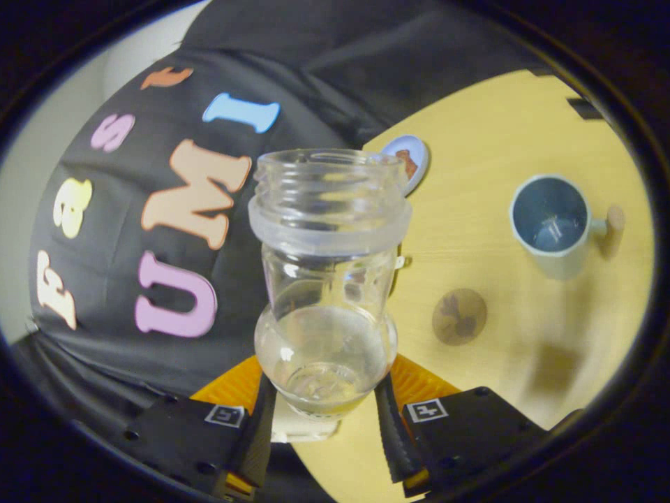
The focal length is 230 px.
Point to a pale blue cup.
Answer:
(551,223)

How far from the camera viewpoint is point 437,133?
0.46m

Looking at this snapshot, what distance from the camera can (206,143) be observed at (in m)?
0.61

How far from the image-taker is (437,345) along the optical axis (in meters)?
0.28

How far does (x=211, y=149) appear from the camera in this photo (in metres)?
0.62

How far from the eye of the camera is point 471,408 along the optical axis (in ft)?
0.18

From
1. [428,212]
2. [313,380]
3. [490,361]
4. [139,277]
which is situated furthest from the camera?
[139,277]

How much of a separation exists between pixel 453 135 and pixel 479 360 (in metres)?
0.49

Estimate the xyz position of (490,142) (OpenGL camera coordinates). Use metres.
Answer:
(0.282, 0.226, -0.292)

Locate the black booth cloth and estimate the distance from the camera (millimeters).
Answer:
(167, 230), 578 millimeters

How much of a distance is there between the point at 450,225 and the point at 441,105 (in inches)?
17.61

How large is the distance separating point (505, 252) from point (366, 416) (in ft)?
1.29

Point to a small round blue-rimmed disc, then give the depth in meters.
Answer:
(411, 159), 0.479 meters

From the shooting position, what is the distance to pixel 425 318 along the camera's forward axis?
328 mm

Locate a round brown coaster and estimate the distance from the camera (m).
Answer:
(459, 316), 0.271 m

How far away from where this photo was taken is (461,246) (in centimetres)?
31.6

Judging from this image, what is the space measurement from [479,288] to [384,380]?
23.7 centimetres

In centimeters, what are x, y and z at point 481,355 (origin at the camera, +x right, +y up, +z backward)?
(18.4, -14.4, -21.1)

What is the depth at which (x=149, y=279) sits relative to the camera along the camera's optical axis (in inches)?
21.83

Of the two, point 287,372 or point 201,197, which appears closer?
point 287,372

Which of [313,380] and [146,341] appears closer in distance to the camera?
[313,380]

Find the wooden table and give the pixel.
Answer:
(502,140)

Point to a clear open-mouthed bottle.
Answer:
(326, 279)
